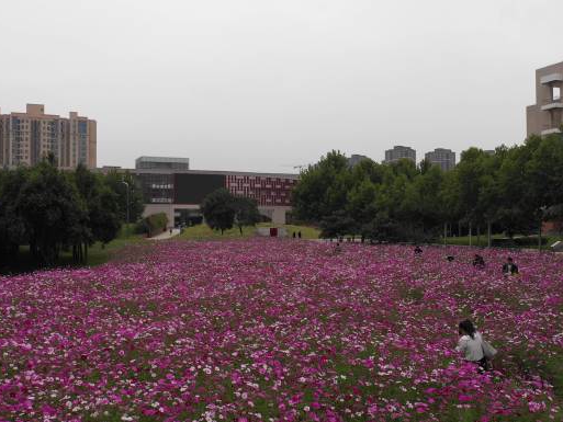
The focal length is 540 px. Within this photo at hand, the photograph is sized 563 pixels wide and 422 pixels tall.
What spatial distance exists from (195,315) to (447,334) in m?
6.13

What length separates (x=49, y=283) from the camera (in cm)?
1956

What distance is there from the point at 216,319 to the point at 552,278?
43.7ft

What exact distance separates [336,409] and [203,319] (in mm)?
6036

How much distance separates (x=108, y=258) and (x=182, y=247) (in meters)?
5.78

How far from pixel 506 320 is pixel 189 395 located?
912cm

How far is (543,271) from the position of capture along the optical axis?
886 inches

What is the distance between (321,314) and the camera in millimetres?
14340

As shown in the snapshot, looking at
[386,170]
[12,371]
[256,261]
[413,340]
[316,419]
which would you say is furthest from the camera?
[386,170]

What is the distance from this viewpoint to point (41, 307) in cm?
1498

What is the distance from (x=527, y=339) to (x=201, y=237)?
53.6 m

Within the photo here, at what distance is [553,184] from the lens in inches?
1352

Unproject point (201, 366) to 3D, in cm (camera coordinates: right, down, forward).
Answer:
(-140, 272, 947)

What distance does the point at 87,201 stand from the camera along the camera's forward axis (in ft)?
119

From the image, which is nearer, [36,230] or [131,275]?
[131,275]

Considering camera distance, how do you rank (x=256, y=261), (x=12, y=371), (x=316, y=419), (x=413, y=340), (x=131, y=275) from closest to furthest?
1. (x=316, y=419)
2. (x=12, y=371)
3. (x=413, y=340)
4. (x=131, y=275)
5. (x=256, y=261)

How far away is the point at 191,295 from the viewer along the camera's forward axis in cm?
1700

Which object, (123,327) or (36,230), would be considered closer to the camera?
(123,327)

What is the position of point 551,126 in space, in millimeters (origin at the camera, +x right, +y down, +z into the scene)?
(35236, -11029, 71682)

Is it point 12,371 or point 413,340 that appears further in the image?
point 413,340

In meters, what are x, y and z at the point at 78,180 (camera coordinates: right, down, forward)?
(-14.54, -2.20, 38.72)

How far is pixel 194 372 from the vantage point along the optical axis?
9.15 m

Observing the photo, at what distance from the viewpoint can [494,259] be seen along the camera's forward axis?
28759 millimetres
